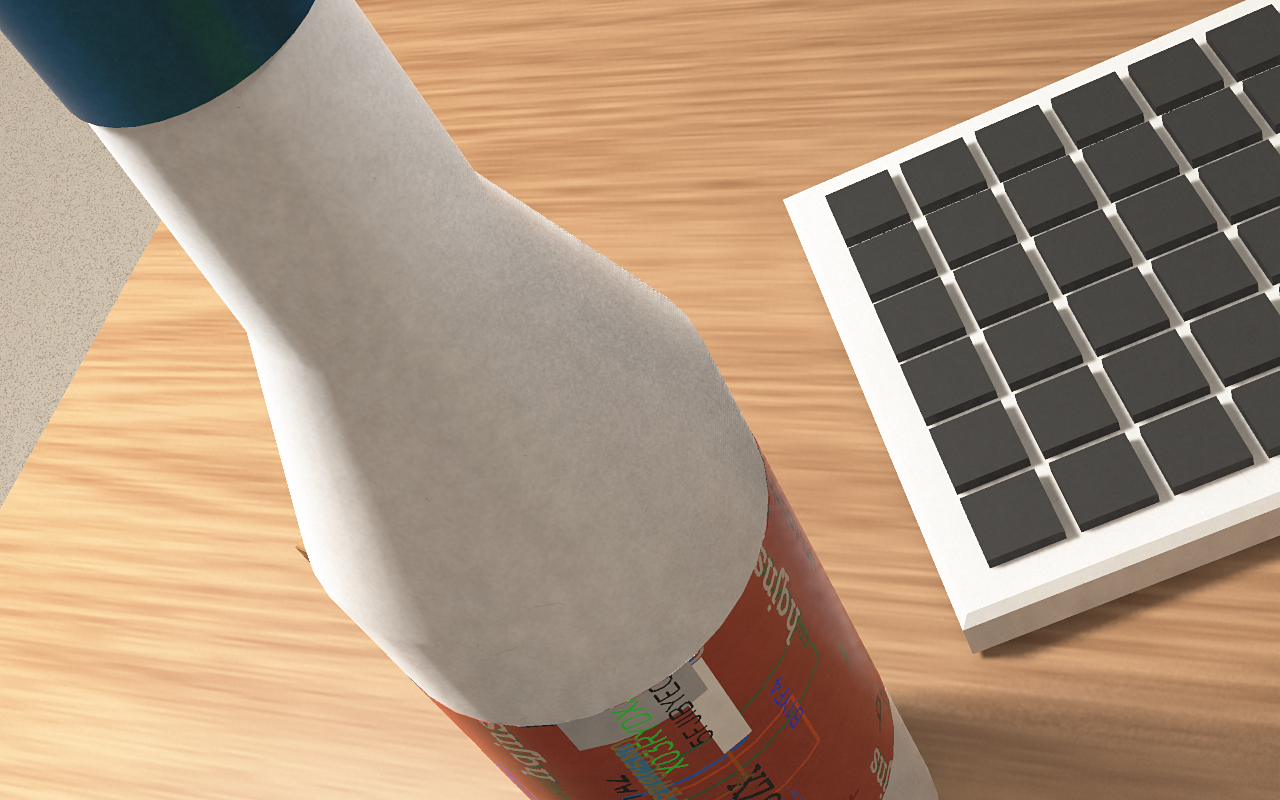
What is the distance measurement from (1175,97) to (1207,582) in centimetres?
11.7

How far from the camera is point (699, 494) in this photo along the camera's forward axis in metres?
0.21

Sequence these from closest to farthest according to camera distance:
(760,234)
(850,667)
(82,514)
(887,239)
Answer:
(850,667) < (887,239) < (760,234) < (82,514)

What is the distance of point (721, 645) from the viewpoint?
0.725 feet

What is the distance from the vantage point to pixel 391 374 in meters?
0.18

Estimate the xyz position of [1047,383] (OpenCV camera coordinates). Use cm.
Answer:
(8.4, -0.3, 34.3)

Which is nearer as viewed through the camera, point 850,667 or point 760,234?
point 850,667

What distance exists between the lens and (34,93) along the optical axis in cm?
184.8

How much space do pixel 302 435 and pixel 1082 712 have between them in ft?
0.60

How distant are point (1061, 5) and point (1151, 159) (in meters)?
0.08

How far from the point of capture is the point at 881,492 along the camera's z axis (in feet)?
1.19

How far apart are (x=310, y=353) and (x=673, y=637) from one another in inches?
2.47

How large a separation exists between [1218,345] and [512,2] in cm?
26.5

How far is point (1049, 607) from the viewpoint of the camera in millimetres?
323

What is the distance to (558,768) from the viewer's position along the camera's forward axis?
0.23m

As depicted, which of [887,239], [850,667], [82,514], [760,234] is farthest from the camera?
[82,514]

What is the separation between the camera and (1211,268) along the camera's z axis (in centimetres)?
34.5

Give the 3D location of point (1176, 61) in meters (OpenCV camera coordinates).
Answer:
(0.124, -0.078, 0.382)

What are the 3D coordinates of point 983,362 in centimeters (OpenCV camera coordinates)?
(7.4, -0.8, 35.5)

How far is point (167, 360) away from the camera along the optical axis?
473mm

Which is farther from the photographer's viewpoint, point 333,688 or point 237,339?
point 237,339

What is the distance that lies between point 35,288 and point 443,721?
4.565 ft
